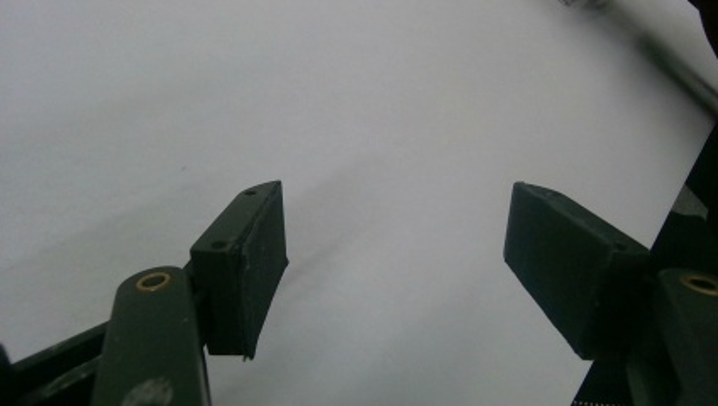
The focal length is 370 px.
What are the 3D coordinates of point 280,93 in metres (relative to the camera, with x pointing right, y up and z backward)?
(-0.039, 0.055, -0.183)

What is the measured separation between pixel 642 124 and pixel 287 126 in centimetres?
28.8

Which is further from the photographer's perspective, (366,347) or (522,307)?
(522,307)

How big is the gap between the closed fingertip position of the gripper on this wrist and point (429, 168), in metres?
0.092

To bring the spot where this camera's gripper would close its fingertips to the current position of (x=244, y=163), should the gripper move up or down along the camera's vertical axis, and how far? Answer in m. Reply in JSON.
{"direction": "up", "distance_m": 0.020}

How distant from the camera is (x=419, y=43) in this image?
236mm

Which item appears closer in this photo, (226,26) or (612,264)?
(612,264)

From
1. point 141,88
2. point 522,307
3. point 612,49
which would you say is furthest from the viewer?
point 612,49

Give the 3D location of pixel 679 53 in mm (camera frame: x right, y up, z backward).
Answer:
(324, 152, -369)

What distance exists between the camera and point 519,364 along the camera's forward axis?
0.553ft

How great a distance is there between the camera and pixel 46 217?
0.127m

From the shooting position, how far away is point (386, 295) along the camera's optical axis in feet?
0.524

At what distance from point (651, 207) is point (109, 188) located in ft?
1.044

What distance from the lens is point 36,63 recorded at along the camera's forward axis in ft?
0.483

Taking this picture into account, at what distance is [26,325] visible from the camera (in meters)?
0.113

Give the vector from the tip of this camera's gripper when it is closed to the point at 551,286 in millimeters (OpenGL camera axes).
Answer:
(37, -18, 23)

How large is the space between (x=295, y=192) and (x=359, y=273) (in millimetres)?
46

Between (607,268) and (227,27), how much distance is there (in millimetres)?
194

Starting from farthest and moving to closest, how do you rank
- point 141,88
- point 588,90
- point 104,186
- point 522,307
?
1. point 588,90
2. point 522,307
3. point 141,88
4. point 104,186

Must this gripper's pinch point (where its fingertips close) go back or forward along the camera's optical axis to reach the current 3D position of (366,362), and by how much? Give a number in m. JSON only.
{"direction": "forward", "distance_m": 0.034}

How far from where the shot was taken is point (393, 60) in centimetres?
22.1

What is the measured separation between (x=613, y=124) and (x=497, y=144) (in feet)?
0.413

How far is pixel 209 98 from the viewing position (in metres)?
0.168

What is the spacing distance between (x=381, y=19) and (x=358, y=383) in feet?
0.684

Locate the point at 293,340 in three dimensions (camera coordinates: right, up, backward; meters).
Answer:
(-0.025, -0.052, -0.139)

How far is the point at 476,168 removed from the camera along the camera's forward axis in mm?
209

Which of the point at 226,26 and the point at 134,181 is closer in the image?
the point at 134,181
